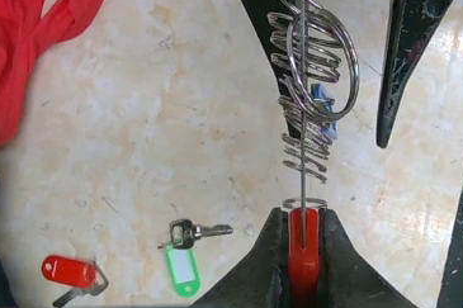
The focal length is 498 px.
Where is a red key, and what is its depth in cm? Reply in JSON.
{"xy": [70, 273], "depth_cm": 41.5}
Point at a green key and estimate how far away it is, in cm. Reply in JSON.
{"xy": [184, 261], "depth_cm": 41.3}
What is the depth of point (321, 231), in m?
0.124
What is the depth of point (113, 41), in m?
0.420
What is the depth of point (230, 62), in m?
0.415
